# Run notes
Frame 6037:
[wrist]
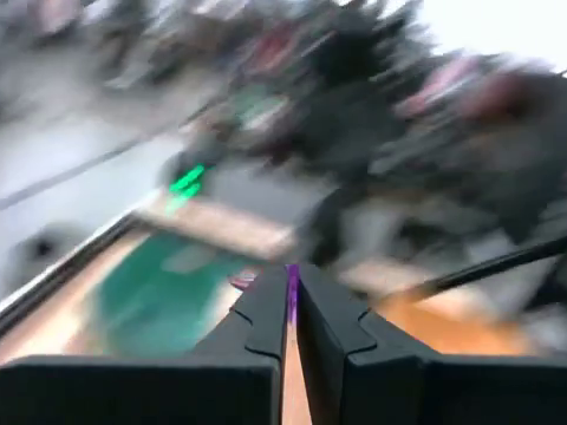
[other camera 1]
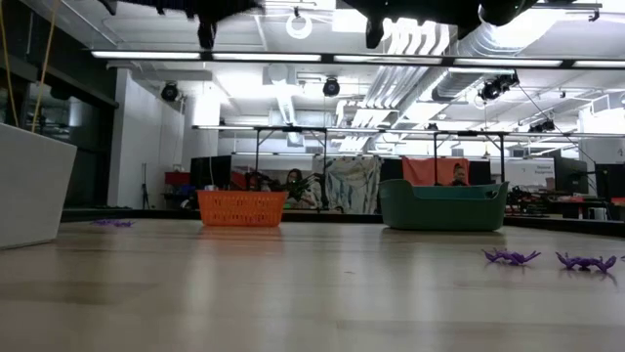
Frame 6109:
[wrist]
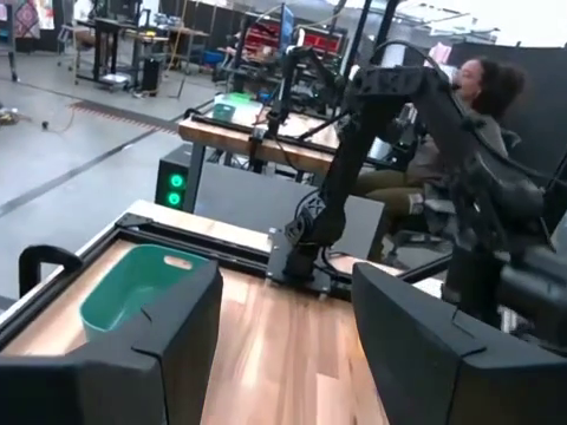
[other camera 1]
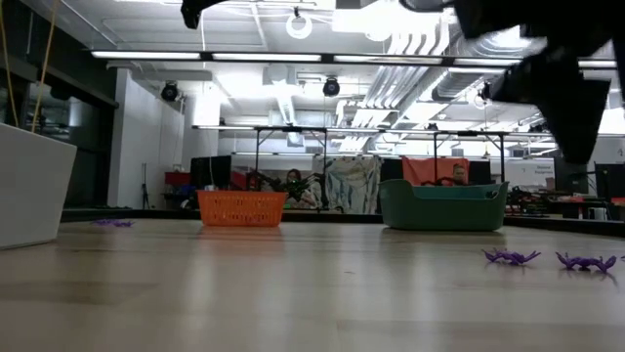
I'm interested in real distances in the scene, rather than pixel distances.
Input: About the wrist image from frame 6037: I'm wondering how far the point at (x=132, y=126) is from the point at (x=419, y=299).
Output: That's roughly 4133 mm.
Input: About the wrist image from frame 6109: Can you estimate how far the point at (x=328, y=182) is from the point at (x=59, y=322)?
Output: The distance is about 475 mm.
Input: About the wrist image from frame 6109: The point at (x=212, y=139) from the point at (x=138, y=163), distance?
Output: It comes to 2012 mm.
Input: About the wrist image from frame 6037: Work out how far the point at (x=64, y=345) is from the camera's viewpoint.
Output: Depth: 452 mm.
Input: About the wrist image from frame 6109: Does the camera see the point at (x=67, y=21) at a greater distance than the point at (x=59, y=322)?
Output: Yep
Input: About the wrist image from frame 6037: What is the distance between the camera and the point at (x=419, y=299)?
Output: 689 mm, roughly.
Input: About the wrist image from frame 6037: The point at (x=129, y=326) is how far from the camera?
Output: Roughly 501 mm from the viewpoint.
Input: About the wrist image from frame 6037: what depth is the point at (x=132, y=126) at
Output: Its depth is about 4173 mm.
